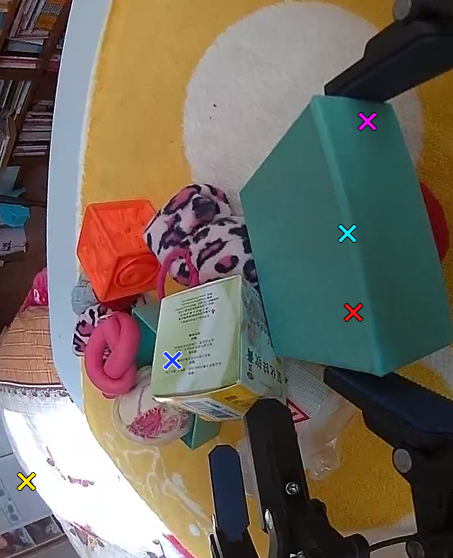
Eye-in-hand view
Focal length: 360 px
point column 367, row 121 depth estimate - 8.9 centimeters
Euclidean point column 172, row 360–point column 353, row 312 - 8.6 centimeters
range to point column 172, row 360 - 14.9 centimeters
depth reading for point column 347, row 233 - 8.6 centimeters
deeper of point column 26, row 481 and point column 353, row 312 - Point column 26, row 481
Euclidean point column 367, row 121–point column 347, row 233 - 3.5 centimeters
